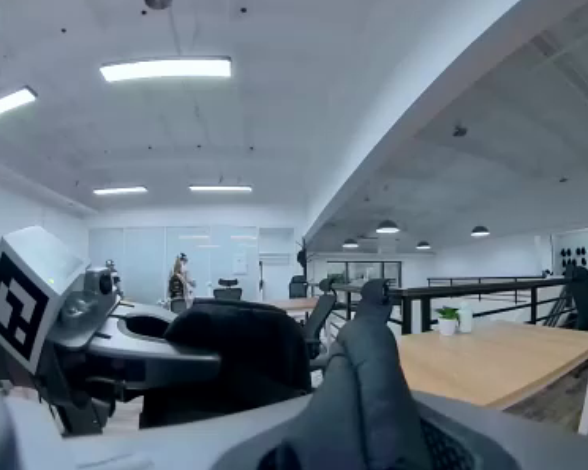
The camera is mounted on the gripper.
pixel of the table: (512, 356)
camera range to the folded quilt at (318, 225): Not in view
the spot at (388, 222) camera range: 5.2m
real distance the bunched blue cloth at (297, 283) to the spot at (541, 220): Not in this picture
